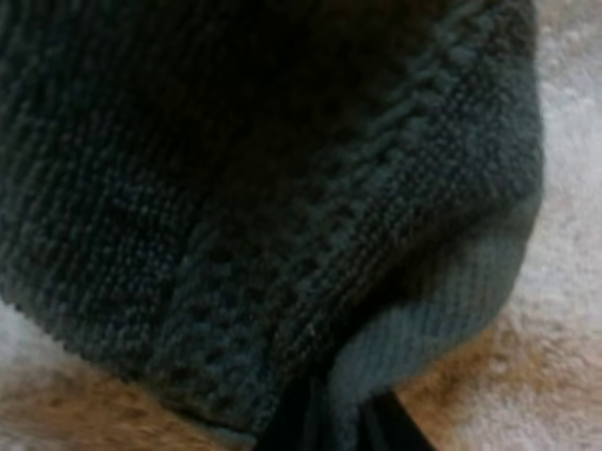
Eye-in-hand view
- the surface at (309,23) distance from the surface at (579,402) (cm): 13
- distance camera to the surface at (309,23) (cm): 11
- lens-to-surface at (583,391) distance (cm): 16
- depth reading for the surface at (30,183) (cm): 11
